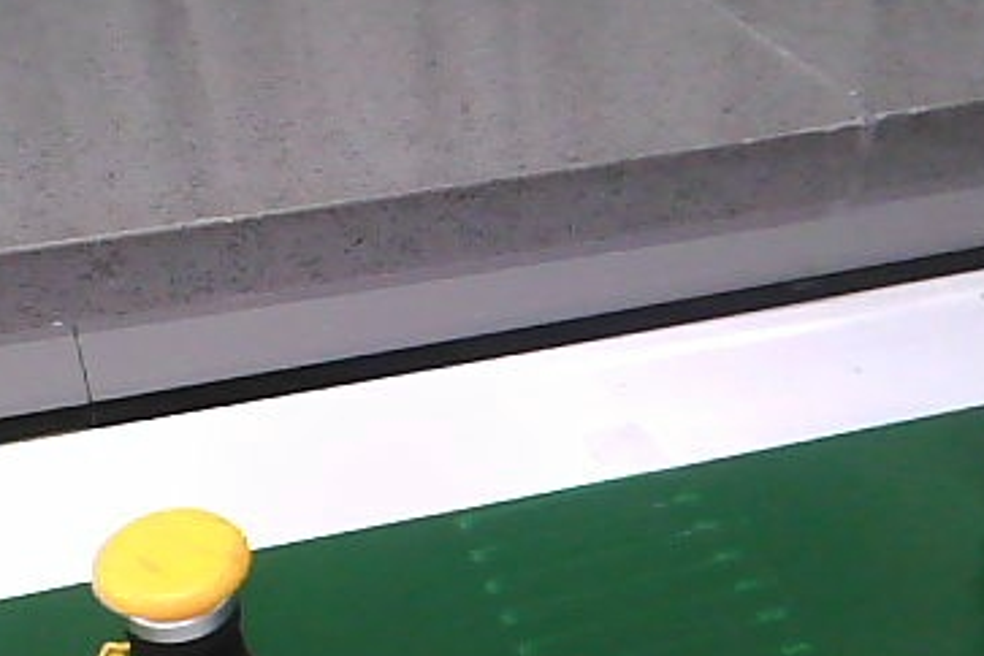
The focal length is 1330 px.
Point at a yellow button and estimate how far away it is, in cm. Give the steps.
Pixel: (169, 565)
Edges: (96, 566), (248, 566)
Span in the image = 248 - 96 = 152 px
Actual span ≈ 3.6 cm
Depth = focal length × actual span / span in the image = 1330 × 3.6 / 152 = 31.5 cm
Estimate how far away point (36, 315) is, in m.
0.579
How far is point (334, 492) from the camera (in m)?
0.571
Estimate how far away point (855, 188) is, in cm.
63.4
